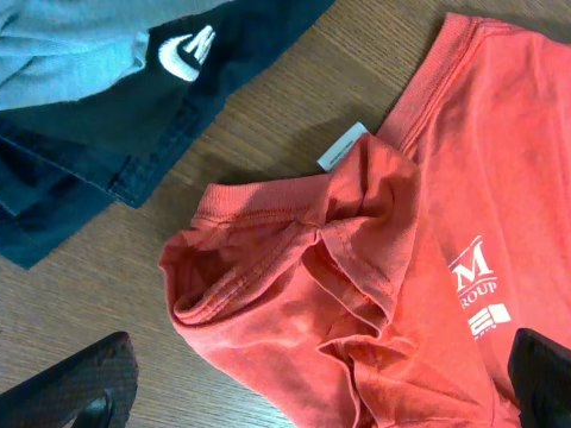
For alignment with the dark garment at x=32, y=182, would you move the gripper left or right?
Left.
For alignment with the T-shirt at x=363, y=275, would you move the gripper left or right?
Right.
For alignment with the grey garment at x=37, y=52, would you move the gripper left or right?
Left.
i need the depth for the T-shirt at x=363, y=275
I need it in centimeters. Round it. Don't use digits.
Nineteen centimetres.
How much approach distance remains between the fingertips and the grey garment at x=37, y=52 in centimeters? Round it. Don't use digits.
Five centimetres.
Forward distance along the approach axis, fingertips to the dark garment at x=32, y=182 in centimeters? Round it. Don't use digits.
Seven centimetres.
